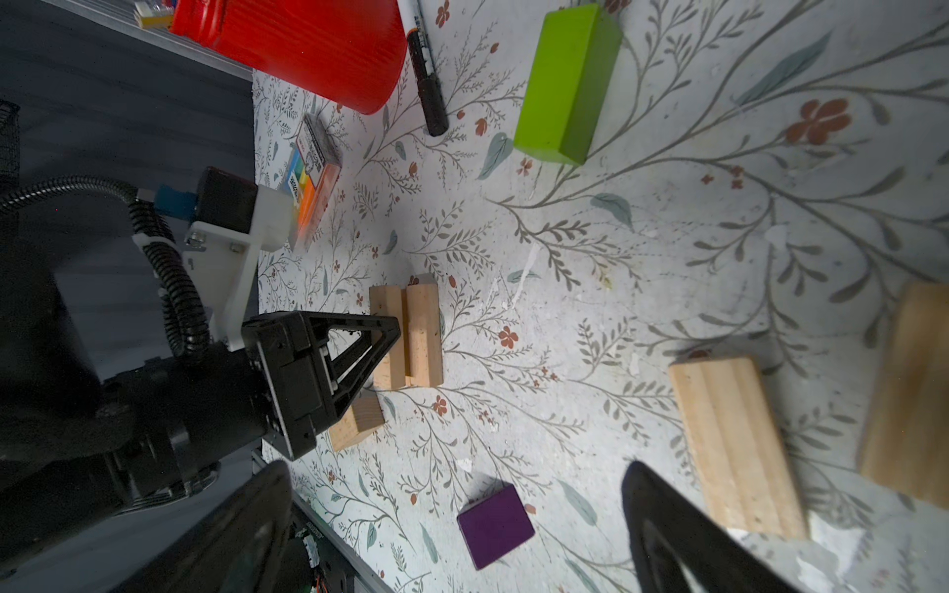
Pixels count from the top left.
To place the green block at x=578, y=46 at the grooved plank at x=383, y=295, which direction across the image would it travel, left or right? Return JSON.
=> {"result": "left"}
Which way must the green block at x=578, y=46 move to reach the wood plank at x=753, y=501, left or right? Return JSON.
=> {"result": "right"}
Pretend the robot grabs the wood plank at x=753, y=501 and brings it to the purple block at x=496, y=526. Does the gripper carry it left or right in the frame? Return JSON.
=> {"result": "left"}
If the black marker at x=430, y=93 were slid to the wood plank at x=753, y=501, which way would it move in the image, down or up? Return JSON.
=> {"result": "down"}
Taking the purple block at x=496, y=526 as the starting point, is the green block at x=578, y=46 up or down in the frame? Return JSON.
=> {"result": "up"}
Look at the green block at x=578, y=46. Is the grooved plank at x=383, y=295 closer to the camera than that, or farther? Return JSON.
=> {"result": "farther"}
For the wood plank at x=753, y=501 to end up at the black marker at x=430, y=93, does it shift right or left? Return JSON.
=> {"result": "left"}
